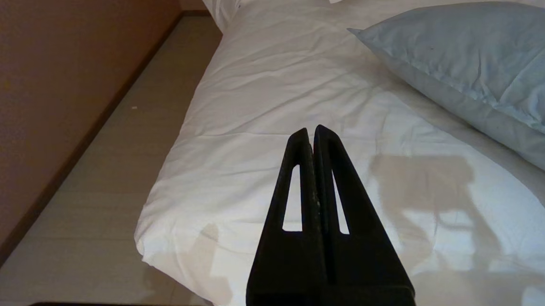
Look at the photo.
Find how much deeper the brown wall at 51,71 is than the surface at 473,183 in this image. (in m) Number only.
0.834
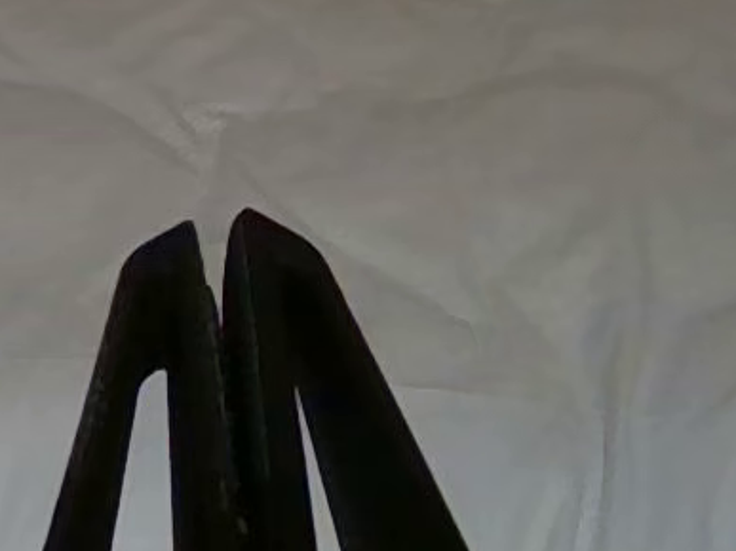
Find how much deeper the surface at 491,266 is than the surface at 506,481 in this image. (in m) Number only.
0.078
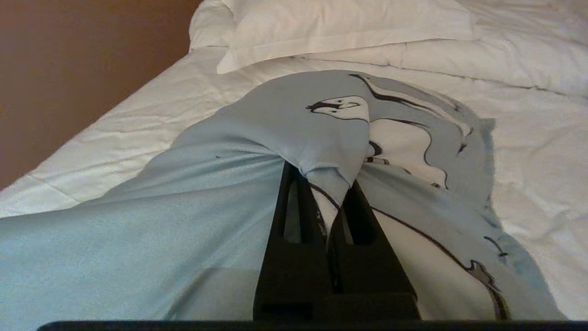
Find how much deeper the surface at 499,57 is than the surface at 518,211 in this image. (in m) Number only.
0.252
